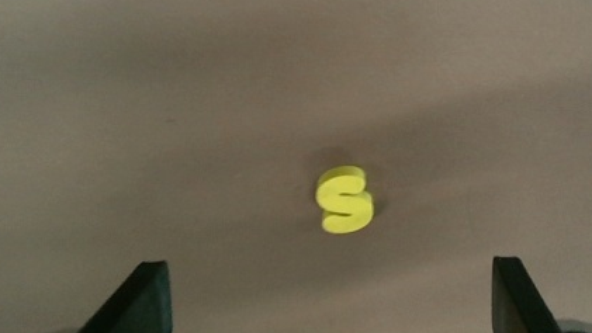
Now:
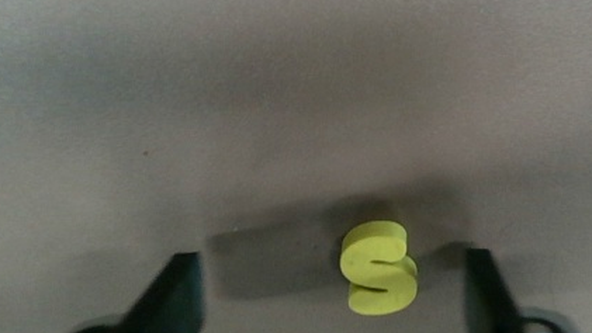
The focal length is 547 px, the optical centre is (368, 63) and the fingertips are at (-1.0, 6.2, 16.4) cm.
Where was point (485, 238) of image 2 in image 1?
[422, 174]
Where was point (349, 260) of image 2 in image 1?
[323, 194]
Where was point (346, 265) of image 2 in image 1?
[320, 198]
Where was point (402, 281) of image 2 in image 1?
[362, 207]
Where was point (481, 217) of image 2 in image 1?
[419, 158]
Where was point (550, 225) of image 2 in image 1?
[467, 164]
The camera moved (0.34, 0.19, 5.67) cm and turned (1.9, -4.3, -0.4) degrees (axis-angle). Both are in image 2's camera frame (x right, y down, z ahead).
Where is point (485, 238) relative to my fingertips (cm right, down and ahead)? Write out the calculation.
Same point in image 1: (422, 174)
Lens distortion: small
Without the rotation = (422, 174) rotated by (-1.9, 4.3, 0.4) degrees = (464, 195)
Parallax in y = 195 - 238 = -43 px
Pixels from centre = 195 - 63 = 132 px
Depth = (focal length × move down - pixels from centre × move ahead) / parallax = (547 × 0.19 - 132 × 5.67) / (-43) = (103.93 - 748.44) / (-43) = -644.51 / (-43) = 15.0 cm
Right of the camera = (x - centre x) × depth / focal length = (485 - 368) × 15.0 / 547 = 3.2 cm
Down from the camera = (y - centre y) × depth / focal length = (238 - 63) × 15.0 / 547 = 4.8 cm
Offset = (right, down, depth) - fingertips = (3.2, 4.8, 15.0) - (-1.0, 6.2, 16.4) = (4.2, -1.4, -1.4) cm
Between the fingers? maybe
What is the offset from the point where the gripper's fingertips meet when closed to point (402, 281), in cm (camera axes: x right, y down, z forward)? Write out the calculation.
Same point in image 1: (362, 207)
Lens distortion: small
Without the rotation = (362, 207) rotated by (-1.9, 4.3, 0.4) degrees = (402, 227)
Parallax in y = 227 - 281 = -54 px
Pixels from centre = 227 - 63 = 164 px
Depth = (focal length × move down - pixels from centre × move ahead) / parallax = (547 × 0.19 - 164 × 5.67) / (-54) = (103.93 - 929.88) / (-54) = -825.95 / (-54) = 15.3 cm
Right of the camera = (x - centre x) × depth / focal length = (402 - 368) × 15.3 / 547 = 1.0 cm
Down from the camera = (y - centre y) × depth / focal length = (281 - 63) × 15.3 / 547 = 6.1 cm
Offset = (right, down, depth) - fingertips = (1.0, 6.1, 15.3) - (-1.0, 6.2, 16.4) = (2.0, -0.1, -1.1) cm
Between the fingers? maybe
